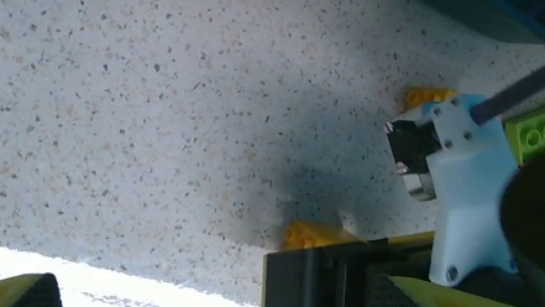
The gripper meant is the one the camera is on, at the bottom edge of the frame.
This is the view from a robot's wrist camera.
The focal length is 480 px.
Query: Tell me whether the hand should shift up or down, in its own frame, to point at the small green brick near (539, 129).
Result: down
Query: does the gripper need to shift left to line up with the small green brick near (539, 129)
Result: no
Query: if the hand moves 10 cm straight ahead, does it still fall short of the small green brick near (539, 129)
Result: yes
